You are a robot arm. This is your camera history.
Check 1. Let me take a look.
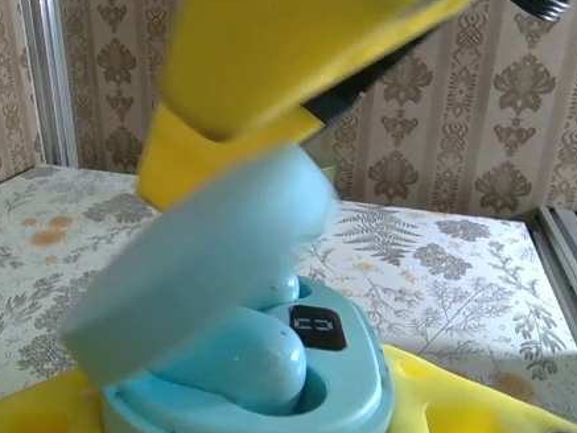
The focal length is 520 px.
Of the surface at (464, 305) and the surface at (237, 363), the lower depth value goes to the surface at (237, 363).
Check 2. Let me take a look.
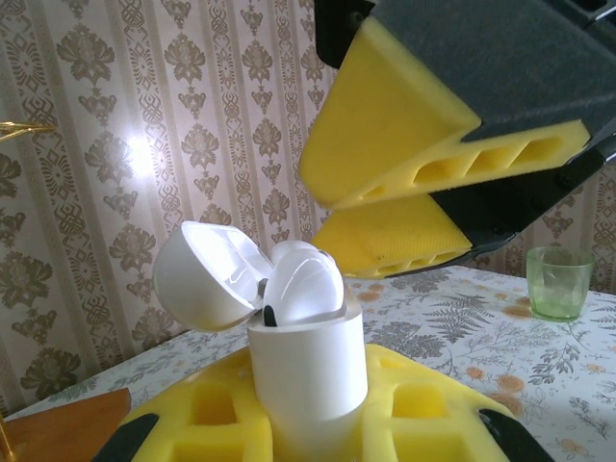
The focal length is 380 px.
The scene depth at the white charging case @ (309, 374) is 5.9 centimeters.
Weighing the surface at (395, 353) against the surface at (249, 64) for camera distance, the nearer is the surface at (395, 353).
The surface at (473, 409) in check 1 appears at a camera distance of 7.1 centimeters.
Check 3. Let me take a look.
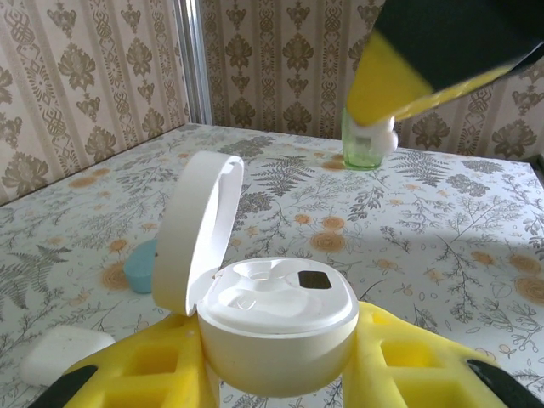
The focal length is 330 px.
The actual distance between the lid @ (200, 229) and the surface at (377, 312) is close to 4.8 centimeters.
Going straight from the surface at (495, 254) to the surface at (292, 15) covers 56.4 centimeters.
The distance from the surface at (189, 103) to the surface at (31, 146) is 39.0 centimeters.
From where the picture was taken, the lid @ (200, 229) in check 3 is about 6.4 centimeters away.
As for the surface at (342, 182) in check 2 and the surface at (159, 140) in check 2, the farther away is the surface at (159, 140) in check 2.
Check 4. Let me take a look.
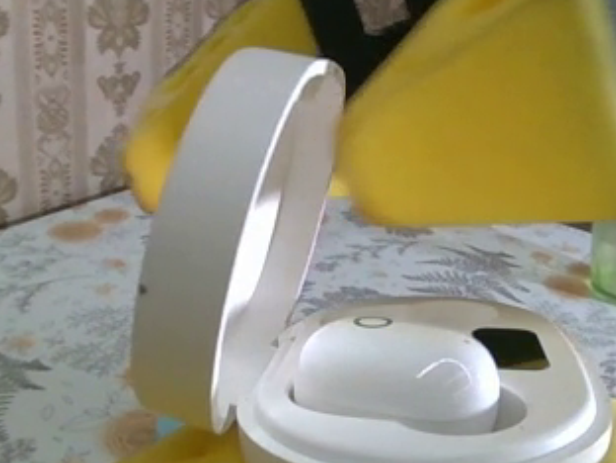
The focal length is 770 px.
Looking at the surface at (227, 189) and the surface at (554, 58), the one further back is the surface at (554, 58).
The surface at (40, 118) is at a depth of 67.3 centimeters.
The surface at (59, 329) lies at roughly 53.1 centimeters from the camera.
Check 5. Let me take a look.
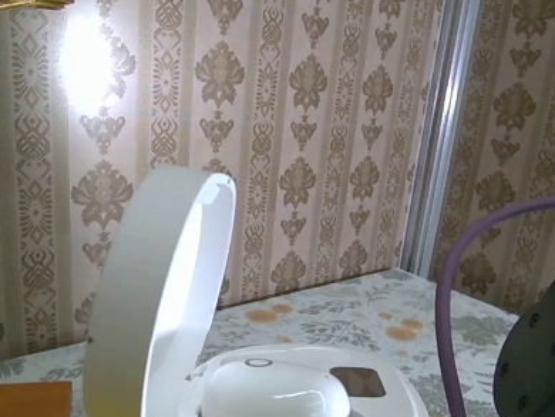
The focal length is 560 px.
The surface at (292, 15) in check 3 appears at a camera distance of 65.6 centimeters.
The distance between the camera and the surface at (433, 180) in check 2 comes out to 8.3 centimeters.
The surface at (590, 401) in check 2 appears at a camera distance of 38.7 centimeters.
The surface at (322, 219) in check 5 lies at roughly 83.5 centimeters from the camera.
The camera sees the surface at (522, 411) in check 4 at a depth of 7.4 centimeters.
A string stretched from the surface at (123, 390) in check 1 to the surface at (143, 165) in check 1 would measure 9.7 centimeters.
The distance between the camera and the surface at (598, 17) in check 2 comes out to 7.6 centimeters.
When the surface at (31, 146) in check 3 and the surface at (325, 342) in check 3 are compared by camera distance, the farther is the surface at (31, 146) in check 3.
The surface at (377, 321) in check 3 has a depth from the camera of 7.8 centimeters.
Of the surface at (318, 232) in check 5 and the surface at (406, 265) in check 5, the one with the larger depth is the surface at (406, 265) in check 5.
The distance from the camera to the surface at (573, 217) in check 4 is 9.4 centimeters.
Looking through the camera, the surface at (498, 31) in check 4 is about 8.8 centimeters away.
